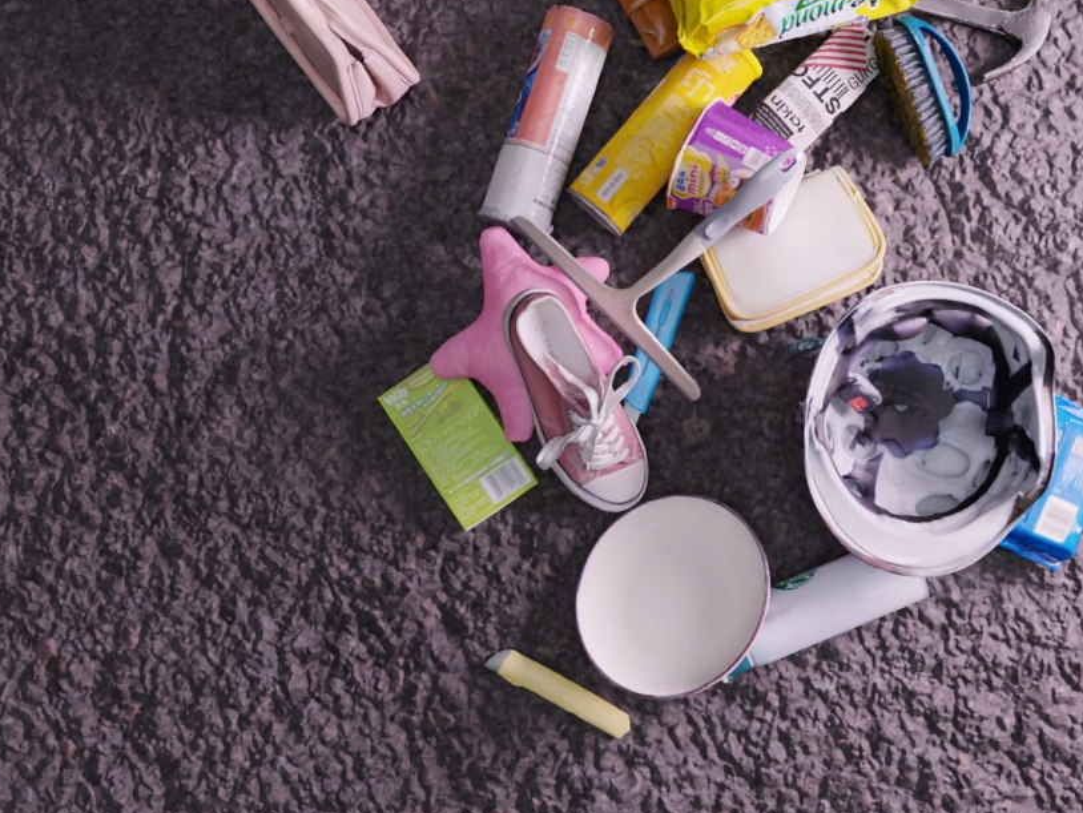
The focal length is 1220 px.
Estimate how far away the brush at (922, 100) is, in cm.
116.8
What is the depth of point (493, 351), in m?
1.127
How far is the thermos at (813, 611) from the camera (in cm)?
115.0
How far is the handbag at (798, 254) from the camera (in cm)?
118.1
